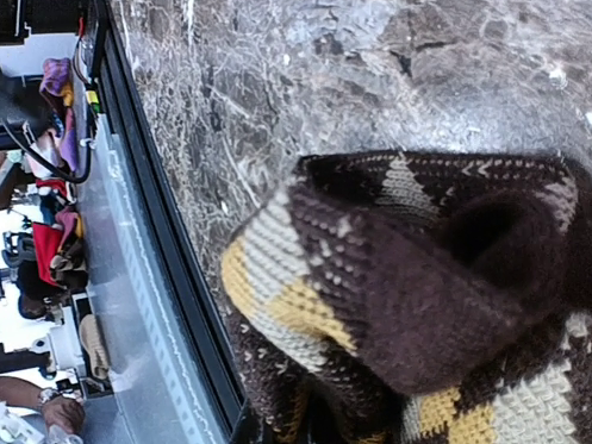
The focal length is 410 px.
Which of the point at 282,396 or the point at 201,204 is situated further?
the point at 201,204

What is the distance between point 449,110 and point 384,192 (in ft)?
0.068

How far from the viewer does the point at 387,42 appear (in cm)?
8.2

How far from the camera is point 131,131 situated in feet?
0.851

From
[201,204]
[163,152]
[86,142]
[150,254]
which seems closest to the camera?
[201,204]

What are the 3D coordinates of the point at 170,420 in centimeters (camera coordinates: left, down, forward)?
(9.4, 15.0, 27.4)

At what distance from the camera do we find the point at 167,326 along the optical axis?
8.85 inches

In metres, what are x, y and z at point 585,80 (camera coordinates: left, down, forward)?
(-0.045, -0.022, 0.050)

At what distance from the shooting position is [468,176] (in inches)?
2.43

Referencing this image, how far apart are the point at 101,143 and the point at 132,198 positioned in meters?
0.105

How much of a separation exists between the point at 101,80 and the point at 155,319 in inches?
9.11

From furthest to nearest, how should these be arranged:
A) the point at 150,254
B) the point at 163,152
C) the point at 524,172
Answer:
the point at 150,254 → the point at 163,152 → the point at 524,172

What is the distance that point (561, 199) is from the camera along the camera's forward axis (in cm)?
5.1

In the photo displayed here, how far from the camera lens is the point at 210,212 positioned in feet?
0.543

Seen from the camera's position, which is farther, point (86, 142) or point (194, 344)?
point (86, 142)

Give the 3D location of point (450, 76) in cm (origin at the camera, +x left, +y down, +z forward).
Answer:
(-2.9, -2.8, 7.1)

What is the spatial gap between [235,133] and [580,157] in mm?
111

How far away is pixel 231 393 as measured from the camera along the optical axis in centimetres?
17.5

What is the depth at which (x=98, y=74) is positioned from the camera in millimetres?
341

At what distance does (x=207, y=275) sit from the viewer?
6.99 inches

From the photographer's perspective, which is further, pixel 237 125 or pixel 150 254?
pixel 150 254

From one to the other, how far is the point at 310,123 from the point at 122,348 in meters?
0.385

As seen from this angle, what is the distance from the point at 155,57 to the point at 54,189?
0.504 m
